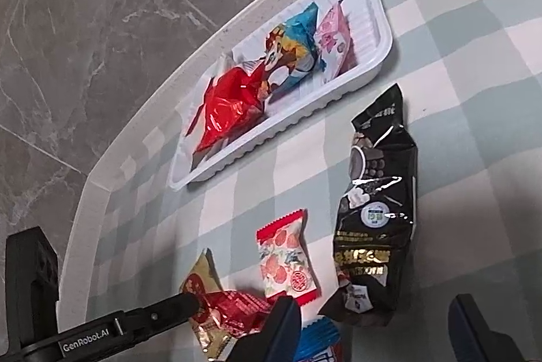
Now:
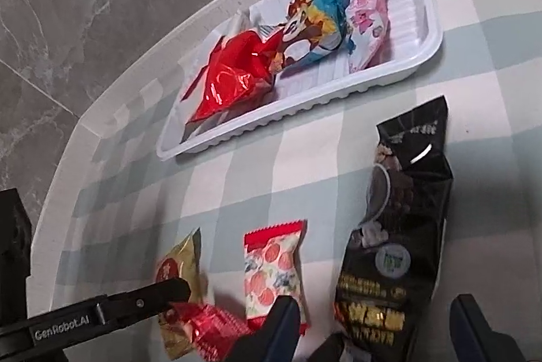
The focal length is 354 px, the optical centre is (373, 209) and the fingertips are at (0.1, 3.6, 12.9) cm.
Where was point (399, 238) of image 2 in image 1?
[377, 196]
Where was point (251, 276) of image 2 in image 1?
[266, 260]
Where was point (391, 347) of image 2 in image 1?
[382, 277]
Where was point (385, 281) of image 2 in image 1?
[371, 230]
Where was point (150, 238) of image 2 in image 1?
[171, 264]
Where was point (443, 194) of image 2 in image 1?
[409, 158]
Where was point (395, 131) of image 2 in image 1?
[365, 119]
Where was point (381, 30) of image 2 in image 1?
[344, 46]
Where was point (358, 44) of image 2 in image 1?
[328, 61]
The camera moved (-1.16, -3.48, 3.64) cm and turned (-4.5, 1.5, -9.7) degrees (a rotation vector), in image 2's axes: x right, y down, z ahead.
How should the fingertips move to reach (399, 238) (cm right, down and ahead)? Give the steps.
In image 1: (377, 196)
Lens distortion: small
With the camera's turn undone = (377, 196) rotated by (4.5, -1.5, 9.7) degrees = (372, 168)
Disparity in y = 168 − 238 = -70 px
Pixels from centre = 168 − 209 = -41 px
Depth = (focal length × move down − pixels from centre × move ahead) ÷ disparity = (354 × (-3.48) − (-41) × 3.64) ÷ (-70) = (-1231.92 − (-149.24)) ÷ (-70) = -1082.68 ÷ (-70) = 15.5 cm
Right of the camera = (x − centre x) × depth ÷ focal length = (399 − 373) × 15.5 ÷ 354 = 1.1 cm
Down from the camera = (y − centre y) × depth ÷ focal length = (238 − 209) × 15.5 ÷ 354 = 1.3 cm
Offset = (right, down, depth) − fingertips = (1.1, 1.3, 15.5) − (0.1, 3.6, 12.9) = (1.0, -2.3, 2.6) cm
Between the fingers? no
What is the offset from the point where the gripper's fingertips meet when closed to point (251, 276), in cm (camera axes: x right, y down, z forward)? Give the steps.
In image 1: (266, 260)
Lens distortion: small
With the camera's turn undone = (266, 260) rotated by (4.5, -1.5, 9.7) degrees = (252, 213)
Disparity in y = 213 − 276 = -63 px
Pixels from centre = 213 − 209 = 4 px
Depth = (focal length × move down − pixels from centre × move ahead) ÷ disparity = (354 × (-3.48) − 4 × 3.64) ÷ (-63) = (-1231.92 − 14.56) ÷ (-63) = -1246.48 ÷ (-63) = 19.8 cm
Right of the camera ≈ -7.2 cm
Down from the camera ≈ 3.9 cm
Offset = (right, down, depth) − fingertips = (-7.2, 3.9, 19.8) − (0.1, 3.6, 12.9) = (-7.3, 0.3, 6.9) cm
Between the fingers? no
